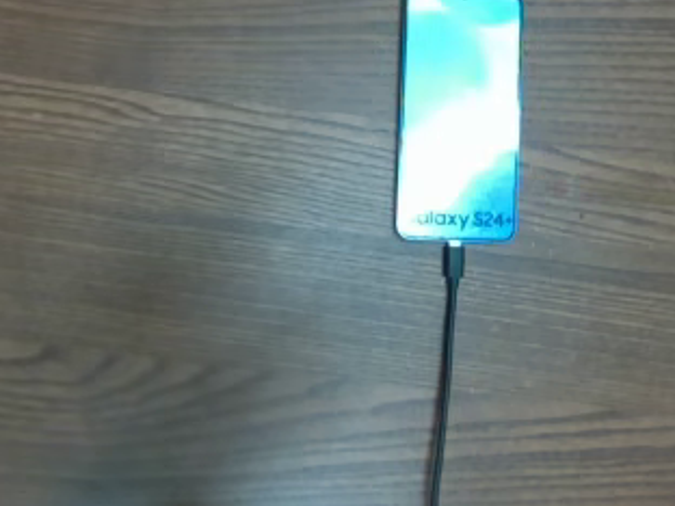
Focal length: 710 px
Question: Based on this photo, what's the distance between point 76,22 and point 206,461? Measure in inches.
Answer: It comes to 11.1 inches.

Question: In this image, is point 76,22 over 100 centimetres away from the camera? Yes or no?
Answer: No

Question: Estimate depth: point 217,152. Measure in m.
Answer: Estimated at 0.433 metres.

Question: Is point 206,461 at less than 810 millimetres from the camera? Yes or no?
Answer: Yes

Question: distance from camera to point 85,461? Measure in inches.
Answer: Depth: 16.7 inches.

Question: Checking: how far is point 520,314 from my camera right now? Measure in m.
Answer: Depth: 0.455 metres.

